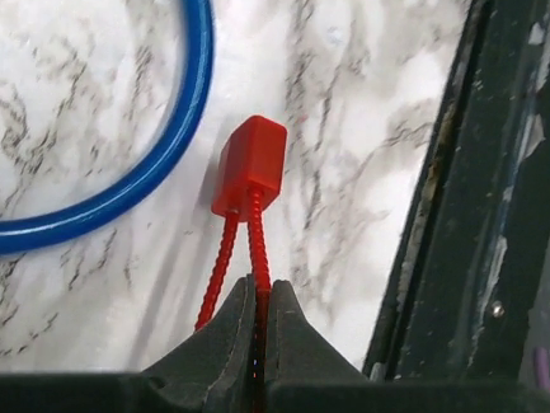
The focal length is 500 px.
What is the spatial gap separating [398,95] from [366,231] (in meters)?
0.08

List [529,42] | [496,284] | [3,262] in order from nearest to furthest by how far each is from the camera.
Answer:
[3,262] < [496,284] < [529,42]

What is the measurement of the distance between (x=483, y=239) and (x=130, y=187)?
241 mm

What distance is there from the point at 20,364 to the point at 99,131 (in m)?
0.09

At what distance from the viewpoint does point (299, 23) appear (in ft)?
0.83

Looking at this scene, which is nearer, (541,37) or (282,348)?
(282,348)

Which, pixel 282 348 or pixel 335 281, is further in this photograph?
pixel 335 281

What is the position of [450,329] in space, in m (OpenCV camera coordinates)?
(0.114, 0.080, 0.316)

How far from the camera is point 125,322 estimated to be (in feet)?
0.67

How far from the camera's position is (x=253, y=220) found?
168mm

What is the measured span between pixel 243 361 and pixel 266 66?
0.598ft

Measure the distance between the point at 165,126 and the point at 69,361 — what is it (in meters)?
0.10

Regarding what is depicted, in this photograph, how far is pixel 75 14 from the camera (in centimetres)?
19.6

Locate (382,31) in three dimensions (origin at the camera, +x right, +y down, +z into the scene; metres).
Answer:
(0.061, -0.099, 0.283)

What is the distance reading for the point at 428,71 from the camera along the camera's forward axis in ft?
1.00

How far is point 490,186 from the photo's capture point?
0.34 m

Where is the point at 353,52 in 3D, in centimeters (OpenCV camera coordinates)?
(4.3, -8.3, 27.1)

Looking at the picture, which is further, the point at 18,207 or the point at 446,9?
the point at 446,9

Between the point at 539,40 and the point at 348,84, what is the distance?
7.67 inches

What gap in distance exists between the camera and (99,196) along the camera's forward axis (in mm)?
194

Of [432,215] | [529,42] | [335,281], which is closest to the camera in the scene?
[335,281]

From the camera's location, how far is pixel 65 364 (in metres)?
0.19

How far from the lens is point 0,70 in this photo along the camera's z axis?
18.2 cm
